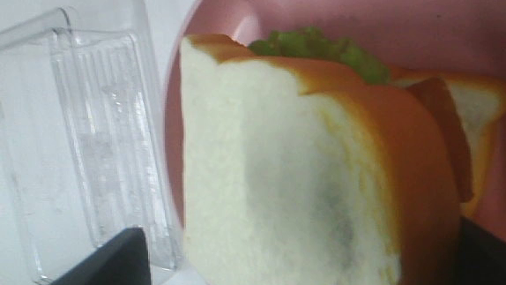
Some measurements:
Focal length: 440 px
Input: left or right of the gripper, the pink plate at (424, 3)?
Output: Right, no doubt.
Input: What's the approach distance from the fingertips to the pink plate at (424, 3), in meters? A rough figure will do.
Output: 0.07 m ahead.
